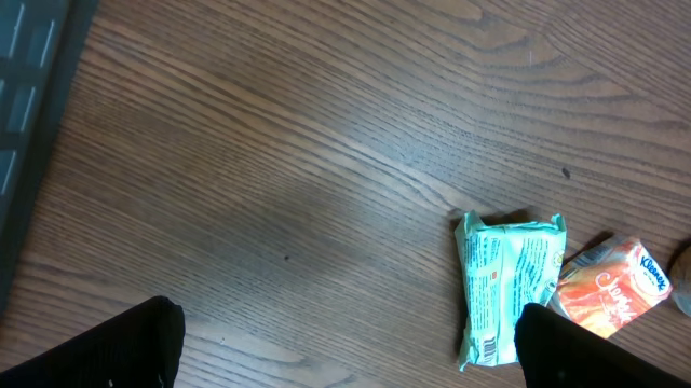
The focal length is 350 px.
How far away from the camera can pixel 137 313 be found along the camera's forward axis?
0.266 ft

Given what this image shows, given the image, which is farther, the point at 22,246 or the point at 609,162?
the point at 609,162

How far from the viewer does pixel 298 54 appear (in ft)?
0.787

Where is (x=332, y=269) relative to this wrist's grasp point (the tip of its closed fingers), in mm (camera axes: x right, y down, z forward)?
(-10, 21, 164)

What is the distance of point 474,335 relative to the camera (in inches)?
9.66

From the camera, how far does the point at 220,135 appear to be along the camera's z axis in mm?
242

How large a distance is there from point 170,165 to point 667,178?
37.6 centimetres

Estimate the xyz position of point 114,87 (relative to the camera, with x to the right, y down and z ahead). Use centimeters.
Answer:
(-15.6, -7.2, 23.3)

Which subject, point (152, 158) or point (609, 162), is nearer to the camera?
point (152, 158)

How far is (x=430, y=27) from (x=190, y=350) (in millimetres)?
291

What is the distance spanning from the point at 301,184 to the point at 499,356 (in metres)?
0.189

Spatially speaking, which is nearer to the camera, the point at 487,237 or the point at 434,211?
the point at 487,237

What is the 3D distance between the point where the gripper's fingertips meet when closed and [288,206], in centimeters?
16.3

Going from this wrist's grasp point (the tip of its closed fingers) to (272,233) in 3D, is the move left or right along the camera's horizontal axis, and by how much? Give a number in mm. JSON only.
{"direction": "left", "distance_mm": 53}

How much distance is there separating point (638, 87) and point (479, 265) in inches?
7.31

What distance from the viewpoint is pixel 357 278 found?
10.29 inches

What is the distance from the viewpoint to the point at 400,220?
25.9 centimetres

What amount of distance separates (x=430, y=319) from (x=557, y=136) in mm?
169

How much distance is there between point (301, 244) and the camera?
0.837 feet

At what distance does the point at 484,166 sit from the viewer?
0.851ft

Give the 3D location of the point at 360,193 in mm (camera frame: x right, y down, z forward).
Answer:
(9, -1, 254)

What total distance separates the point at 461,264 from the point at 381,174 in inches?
3.64

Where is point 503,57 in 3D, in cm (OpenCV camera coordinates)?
(11.3, -10.0, 25.2)

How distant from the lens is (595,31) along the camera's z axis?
255mm

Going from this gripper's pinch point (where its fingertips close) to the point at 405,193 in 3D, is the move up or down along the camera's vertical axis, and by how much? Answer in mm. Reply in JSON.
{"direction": "up", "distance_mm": 35}
